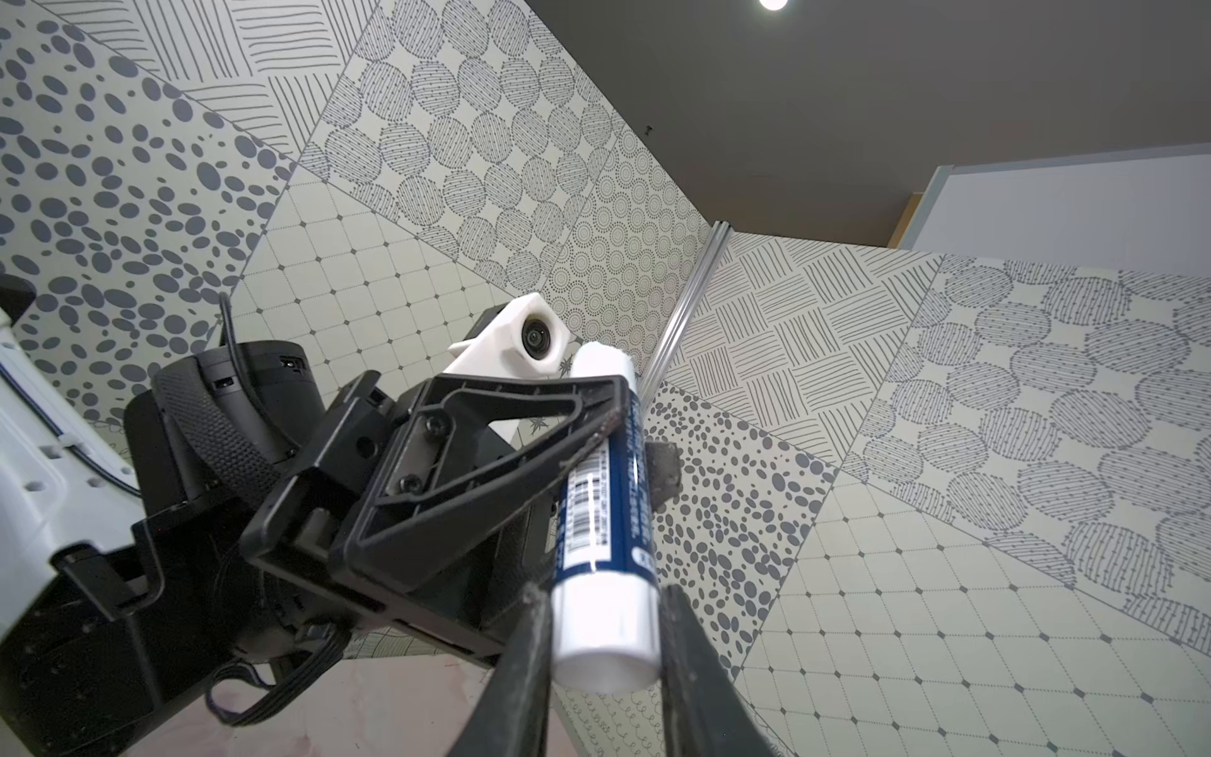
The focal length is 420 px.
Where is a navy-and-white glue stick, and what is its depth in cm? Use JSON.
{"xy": [603, 595], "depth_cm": 8.7}
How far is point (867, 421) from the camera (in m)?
0.610
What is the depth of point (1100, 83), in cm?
129.3
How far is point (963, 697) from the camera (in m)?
0.458
